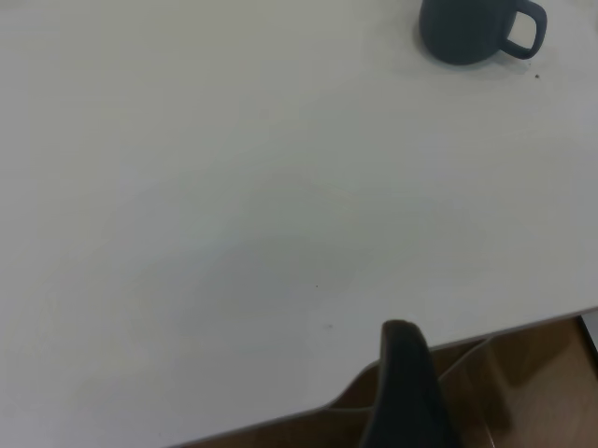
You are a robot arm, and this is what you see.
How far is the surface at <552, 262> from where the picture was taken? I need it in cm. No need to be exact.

50 cm

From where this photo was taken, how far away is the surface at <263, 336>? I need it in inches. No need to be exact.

18 in

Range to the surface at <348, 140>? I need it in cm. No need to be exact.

55 cm

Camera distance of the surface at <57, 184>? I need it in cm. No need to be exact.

53 cm

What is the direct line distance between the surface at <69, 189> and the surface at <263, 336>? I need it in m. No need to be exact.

0.23 m

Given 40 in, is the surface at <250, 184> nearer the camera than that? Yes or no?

yes

